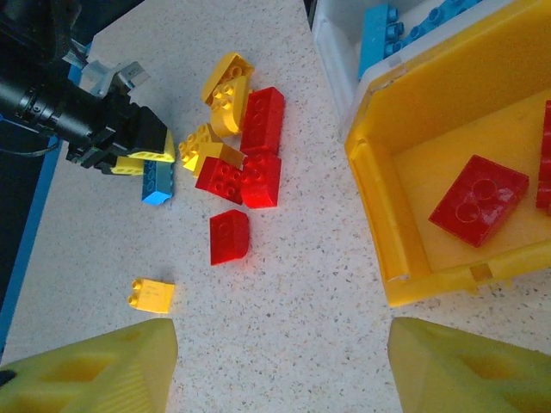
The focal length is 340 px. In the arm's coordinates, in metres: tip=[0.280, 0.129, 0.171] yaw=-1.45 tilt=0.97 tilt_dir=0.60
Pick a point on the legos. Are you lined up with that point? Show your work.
Legos: at (263, 116)
Going straight down, the gripper lands at: (422, 334)
Gap right in the picture ≈ -0.109 m
Gap up in the picture ≈ 0.199 m
Picture right, in the arm's axes = (cos(yaw), sin(yaw)) = (cos(-1.45), sin(-1.45)) = (0.121, -0.993)
Picture up, in the arm's axes = (-sin(yaw), cos(yaw)) = (0.993, 0.121)
Move = gap right × picture right + gap up × picture up = -0.109 × (0.121, -0.993) + 0.199 × (0.993, 0.121) = (0.184, 0.132) m
New position = tip + move = (0.280, 0.129) + (0.184, 0.132) = (0.464, 0.261) m
Distance to move = √(0.184² + 0.132²) = 0.226 m
Lined up (within 0.02 m)? 0.226 ≥ 0.02, so no
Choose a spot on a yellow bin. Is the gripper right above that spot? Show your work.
Yellow bin: at (379, 216)
Going straight down, the gripper lands at: (422, 334)
Gap right in the picture ≈ -0.005 m
Gap up in the picture ≈ 0.071 m
Picture right, in the arm's axes = (cos(yaw), sin(yaw)) = (cos(-1.45), sin(-1.45)) = (0.121, -0.993)
Picture up, in the arm's axes = (-sin(yaw), cos(yaw)) = (0.993, 0.121)
Move = gap right × picture right + gap up × picture up = -0.005 × (0.121, -0.993) + 0.071 × (0.993, 0.121) = (0.070, 0.014) m
New position = tip + move = (0.280, 0.129) + (0.070, 0.014) = (0.350, 0.143) m
Distance to move = √(0.070² + 0.014²) = 0.071 m
Lined up (within 0.02 m)? 0.071 ≥ 0.02, so no
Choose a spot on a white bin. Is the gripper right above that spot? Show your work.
White bin: at (331, 47)
Going straight down, the gripper lands at: (422, 334)
Gap right in the picture ≈ -0.023 m
Gap up in the picture ≈ 0.214 m
Picture right, in the arm's axes = (cos(yaw), sin(yaw)) = (cos(-1.45), sin(-1.45)) = (0.121, -0.993)
Picture up, in the arm's axes = (-sin(yaw), cos(yaw)) = (0.993, 0.121)
Move = gap right × picture right + gap up × picture up = -0.023 × (0.121, -0.993) + 0.214 × (0.993, 0.121) = (0.210, 0.049) m
New position = tip + move = (0.280, 0.129) + (0.210, 0.049) = (0.490, 0.178) m
Distance to move = √(0.210² + 0.049²) = 0.216 m
Lined up (within 0.02 m)? 0.216 ≥ 0.02, so no
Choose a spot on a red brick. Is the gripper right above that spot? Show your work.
Red brick: at (478, 200)
Going straight down, the gripper lands at: (422, 334)
Gap right in the picture ≈ 0.049 m
Gap up in the picture ≈ 0.073 m
Picture right, in the arm's axes = (cos(yaw), sin(yaw)) = (cos(-1.45), sin(-1.45)) = (0.121, -0.993)
Picture up, in the arm's axes = (-sin(yaw), cos(yaw)) = (0.993, 0.121)
Move = gap right × picture right + gap up × picture up = 0.049 × (0.121, -0.993) + 0.073 × (0.993, 0.121) = (0.078, -0.040) m
New position = tip + move = (0.280, 0.129) + (0.078, -0.040) = (0.358, 0.089) m
Distance to move = √(0.078² + (-0.040)²) = 0.088 m
Lined up (within 0.02 m)? 0.088 ≥ 0.02, so no
